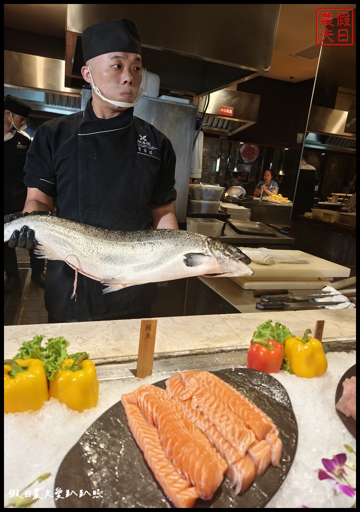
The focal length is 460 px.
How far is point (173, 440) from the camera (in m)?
0.994
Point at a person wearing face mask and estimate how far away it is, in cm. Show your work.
Location: (102, 174)
Edge pixels: (90, 319), (114, 20)
Span in the image = √((114 − 90)² + (319 − 20)²) = 300 px
Real span ≈ 94.9 cm
Depth = focal length × real span / span in the image = 460 × 94.9 / 300 = 145.5 cm
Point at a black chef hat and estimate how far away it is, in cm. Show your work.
Location: (110, 38)
Edge pixels: (82, 42), (138, 34)
Span in the image = √((138 − 82)² + (42 − 34)²) = 57 px
Real span ≈ 16.7 cm
Depth = focal length × real span / span in the image = 460 × 16.7 / 57 = 134.8 cm
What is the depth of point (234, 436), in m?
1.017
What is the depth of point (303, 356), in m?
1.304
